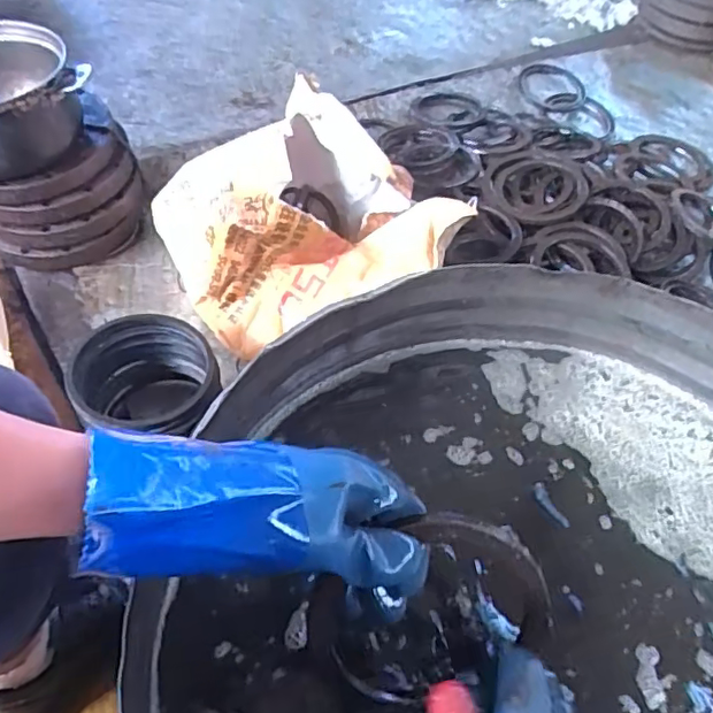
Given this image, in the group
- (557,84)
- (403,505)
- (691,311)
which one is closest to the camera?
(403,505)

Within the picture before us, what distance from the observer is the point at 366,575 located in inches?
14.05

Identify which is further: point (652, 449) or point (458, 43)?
point (458, 43)

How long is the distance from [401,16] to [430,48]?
13.3cm

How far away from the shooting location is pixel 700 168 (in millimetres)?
1119

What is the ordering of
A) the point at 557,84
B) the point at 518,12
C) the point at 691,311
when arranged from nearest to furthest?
the point at 691,311 → the point at 557,84 → the point at 518,12

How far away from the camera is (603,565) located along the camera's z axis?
1.584ft

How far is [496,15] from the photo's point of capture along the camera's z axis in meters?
1.378

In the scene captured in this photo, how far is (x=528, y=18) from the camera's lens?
1364 millimetres

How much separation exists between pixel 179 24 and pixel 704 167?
1089mm

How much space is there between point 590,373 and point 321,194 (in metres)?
0.543

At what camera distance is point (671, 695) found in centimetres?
43.4

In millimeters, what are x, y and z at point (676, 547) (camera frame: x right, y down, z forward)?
(248, 149, 497)

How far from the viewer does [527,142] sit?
3.529ft

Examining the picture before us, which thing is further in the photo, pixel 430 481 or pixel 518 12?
pixel 518 12

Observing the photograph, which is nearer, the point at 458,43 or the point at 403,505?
the point at 403,505

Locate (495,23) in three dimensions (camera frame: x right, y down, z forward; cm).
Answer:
(29.6, -71.0, 136.6)

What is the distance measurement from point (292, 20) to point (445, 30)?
31.9cm

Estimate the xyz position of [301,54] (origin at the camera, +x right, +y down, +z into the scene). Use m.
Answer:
(-0.107, -0.594, 1.260)

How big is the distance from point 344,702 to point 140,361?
502mm

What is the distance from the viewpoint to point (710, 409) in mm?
564

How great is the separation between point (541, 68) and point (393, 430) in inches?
38.39

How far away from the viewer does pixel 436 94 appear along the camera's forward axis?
1156mm
